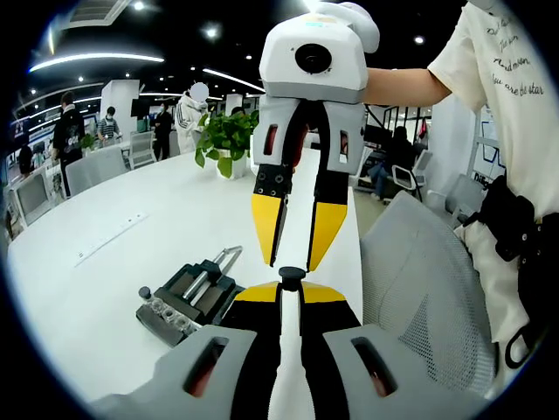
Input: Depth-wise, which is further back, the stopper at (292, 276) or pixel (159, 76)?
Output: pixel (159, 76)
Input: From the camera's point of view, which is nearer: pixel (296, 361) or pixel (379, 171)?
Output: pixel (296, 361)
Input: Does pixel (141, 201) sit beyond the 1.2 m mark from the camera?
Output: no
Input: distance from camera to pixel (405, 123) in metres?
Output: 3.895 m
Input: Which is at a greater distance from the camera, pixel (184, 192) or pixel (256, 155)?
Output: pixel (184, 192)
